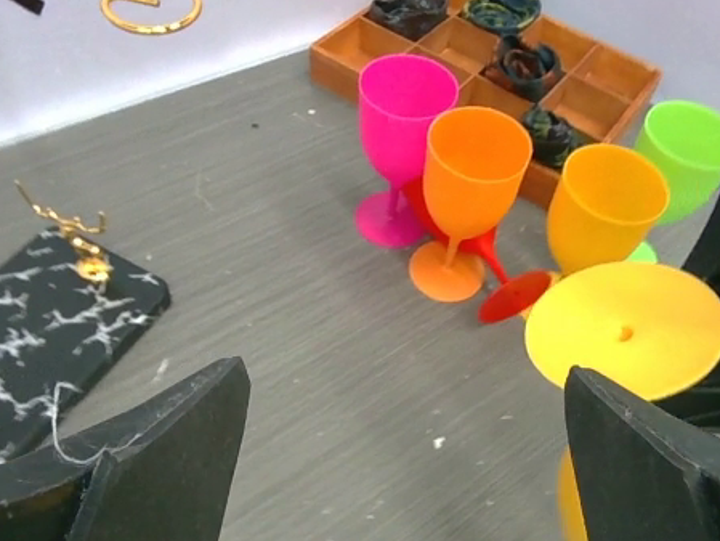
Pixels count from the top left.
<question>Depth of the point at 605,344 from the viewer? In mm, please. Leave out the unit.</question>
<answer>229</answer>
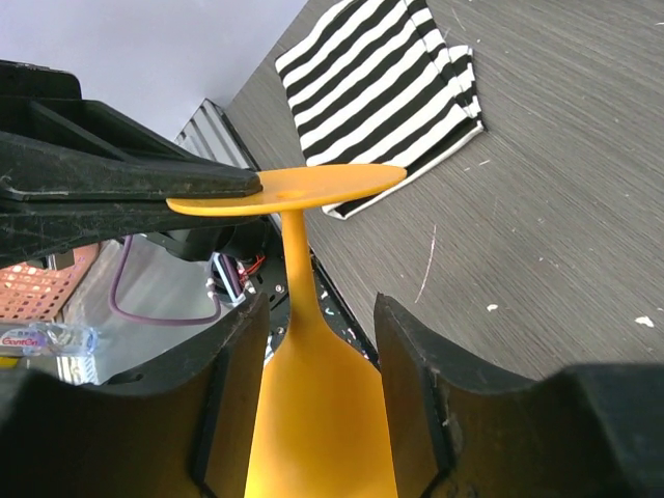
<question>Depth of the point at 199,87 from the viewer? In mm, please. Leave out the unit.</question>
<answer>682</answer>
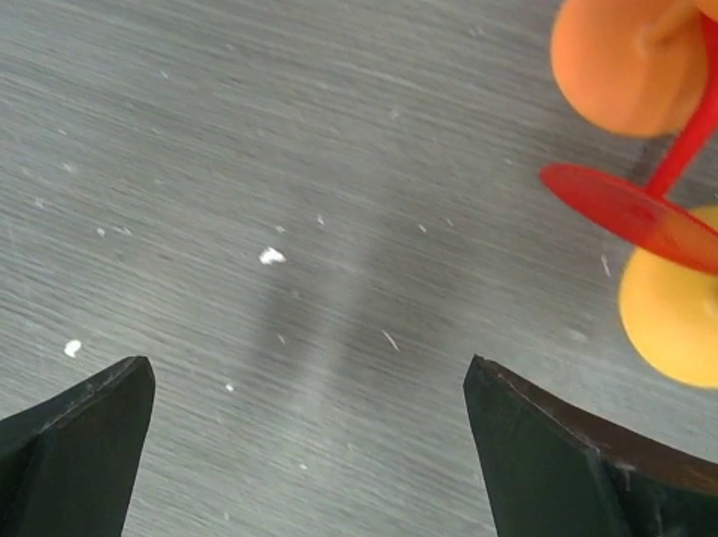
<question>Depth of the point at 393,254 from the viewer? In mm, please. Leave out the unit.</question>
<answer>258</answer>
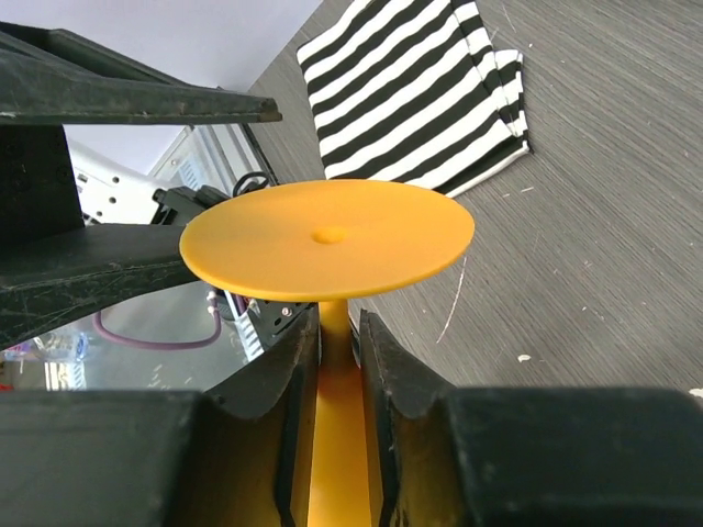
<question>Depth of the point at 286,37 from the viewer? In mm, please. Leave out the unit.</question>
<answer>642</answer>
